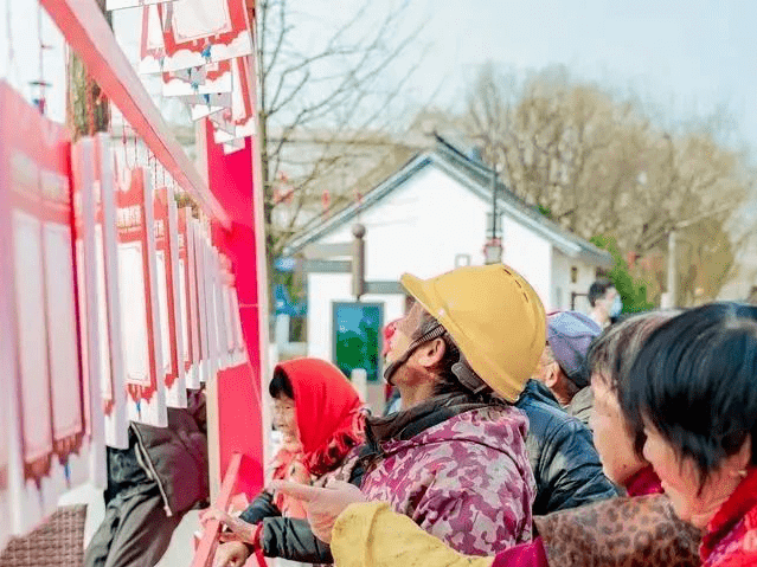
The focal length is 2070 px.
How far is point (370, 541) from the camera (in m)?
3.032
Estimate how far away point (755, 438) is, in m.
2.702
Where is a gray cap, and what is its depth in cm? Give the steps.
Position in the image: (572, 342)
Endpoints: (566, 310), (578, 386)
Size in the image = sqrt((578 - 566)^2 + (386 - 310)^2) = 77 px
True size: about 17.6 cm
Depth = focal length * true size / size in the image = 2070 * 17.6 / 77 = 473.1 cm
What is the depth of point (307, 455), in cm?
471.6
